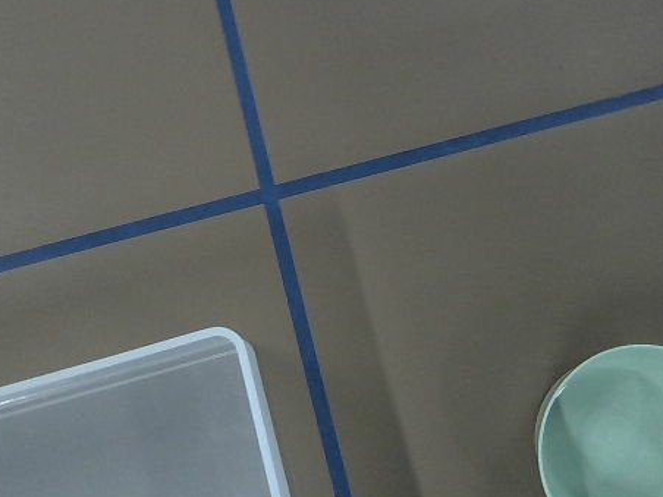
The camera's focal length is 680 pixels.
Does the point at 458,387 fall at a range of less than 0.9 meters from the camera? -> Yes.
How far away from the viewer does the point at 250,296 sit? No need to be exact. -> 0.43 meters.
I'd like to know the distance between the point at 605,291 and the point at 458,387. No need to be exact. -> 0.11 meters.
Depth to the point at 163,475, please. No need to be exact. -> 0.42 meters.
In this picture, how far from the camera is the point at 660,260? No need to be exact. -> 0.44 meters.
From the point at 511,132, how far is the point at 660,260? No need to be exact. -> 0.12 meters.
At what distance from the camera does the point at 308,266 appear? No need to be exact. -> 0.44 meters.
From the camera, how far is the point at 511,132? No need to be exact. -> 0.44 meters.
